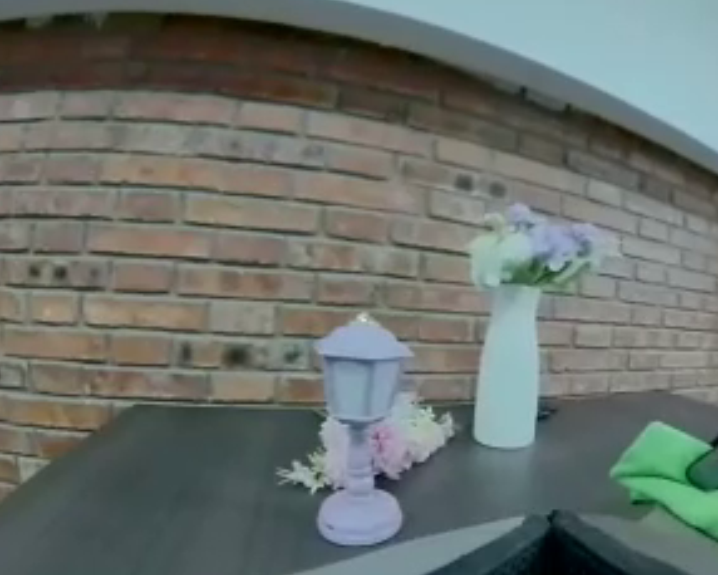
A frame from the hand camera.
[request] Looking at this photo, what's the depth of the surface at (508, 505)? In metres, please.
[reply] 0.330 metres.
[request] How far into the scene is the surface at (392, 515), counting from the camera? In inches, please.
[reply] I'd estimate 12.5 inches.
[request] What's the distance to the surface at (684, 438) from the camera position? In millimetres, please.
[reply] 222 millimetres.
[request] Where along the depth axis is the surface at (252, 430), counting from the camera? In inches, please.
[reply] Looks like 22.7 inches.
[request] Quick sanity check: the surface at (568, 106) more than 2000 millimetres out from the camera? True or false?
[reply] false
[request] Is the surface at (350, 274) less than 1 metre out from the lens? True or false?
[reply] true
